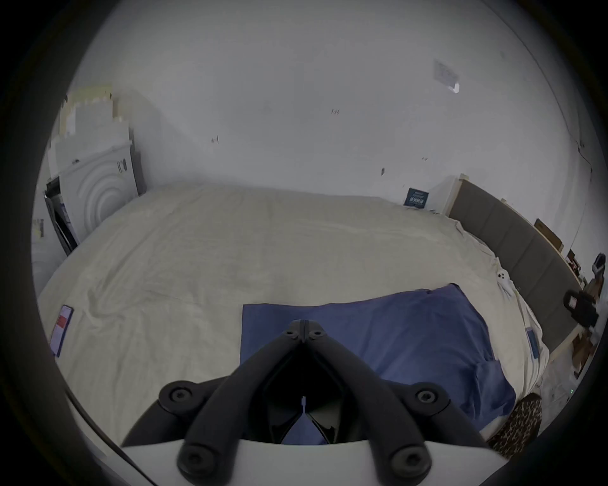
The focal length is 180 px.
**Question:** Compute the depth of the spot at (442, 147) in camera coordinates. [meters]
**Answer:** 0.819 meters.

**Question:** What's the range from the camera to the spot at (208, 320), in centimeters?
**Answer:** 29.9 centimeters.

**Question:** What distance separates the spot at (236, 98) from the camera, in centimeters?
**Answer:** 68.8 centimeters.

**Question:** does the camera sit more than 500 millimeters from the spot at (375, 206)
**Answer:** Yes.

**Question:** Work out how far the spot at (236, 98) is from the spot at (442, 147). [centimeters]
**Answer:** 125.2 centimeters.

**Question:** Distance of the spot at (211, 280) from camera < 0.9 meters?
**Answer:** Yes.

